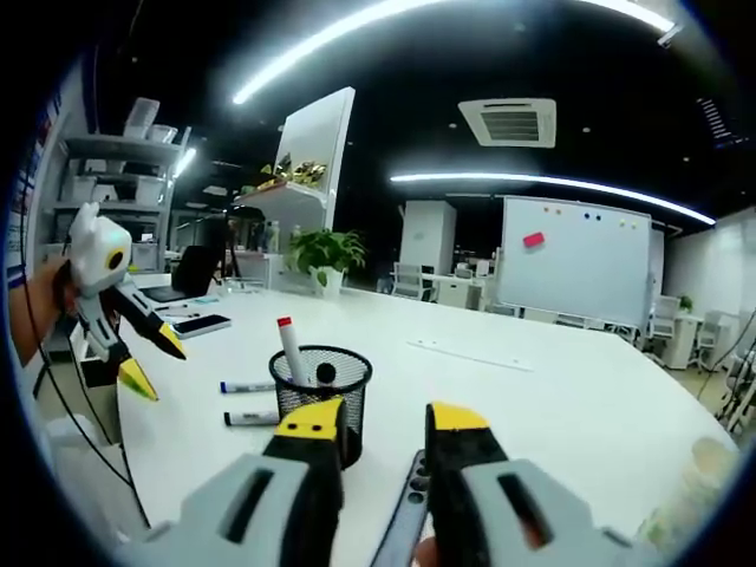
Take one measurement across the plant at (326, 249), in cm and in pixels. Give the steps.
Physical size ≈ 20.1 cm
Opposite edges: (316, 230), (338, 271)
Size in pixels = √((338 - 316)² + (271 - 230)²) = 47 px
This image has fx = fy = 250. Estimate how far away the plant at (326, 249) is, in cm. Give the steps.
Distance = focal length × physical size / size in pixels = 250 × 20.1 / 47 = 106.9 cm
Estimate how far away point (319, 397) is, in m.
0.157
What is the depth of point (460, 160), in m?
3.442
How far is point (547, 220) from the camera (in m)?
1.063
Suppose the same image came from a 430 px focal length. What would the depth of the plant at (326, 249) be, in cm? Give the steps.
Distance = focal length × physical size / size in pixels = 430 × 20.1 / 47 = 183.9 cm
